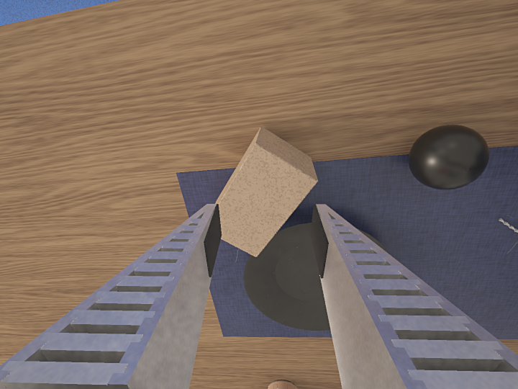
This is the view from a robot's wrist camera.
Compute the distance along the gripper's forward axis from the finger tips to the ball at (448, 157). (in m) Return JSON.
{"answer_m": 0.090}
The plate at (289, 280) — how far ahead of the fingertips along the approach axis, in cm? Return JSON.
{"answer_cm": 13.7}
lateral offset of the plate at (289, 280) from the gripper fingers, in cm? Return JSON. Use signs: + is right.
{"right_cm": 3.3}
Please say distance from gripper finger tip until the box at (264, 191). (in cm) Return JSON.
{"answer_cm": 9.4}
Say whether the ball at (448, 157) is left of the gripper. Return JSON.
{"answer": false}
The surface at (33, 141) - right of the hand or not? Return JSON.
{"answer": false}
